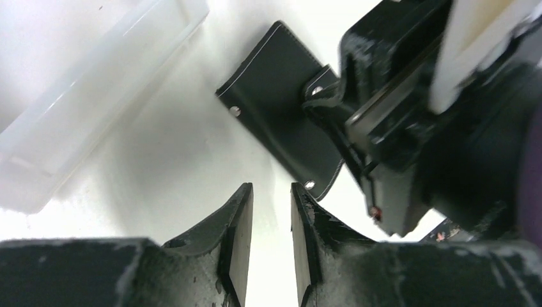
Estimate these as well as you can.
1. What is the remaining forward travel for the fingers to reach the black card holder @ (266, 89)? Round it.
Around 0.07 m forward.
